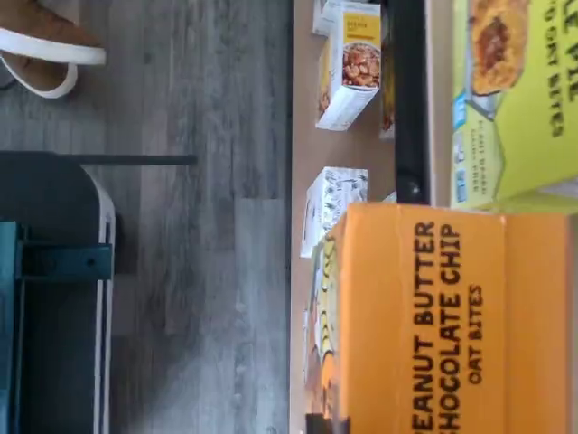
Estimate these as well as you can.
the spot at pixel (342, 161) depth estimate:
38.9 inches
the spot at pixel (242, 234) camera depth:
40.4 inches
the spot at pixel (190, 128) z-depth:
40.9 inches
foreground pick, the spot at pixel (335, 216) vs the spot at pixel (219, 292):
the spot at pixel (335, 216)
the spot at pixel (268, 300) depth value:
40.0 inches
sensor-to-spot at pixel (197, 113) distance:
41.2 inches
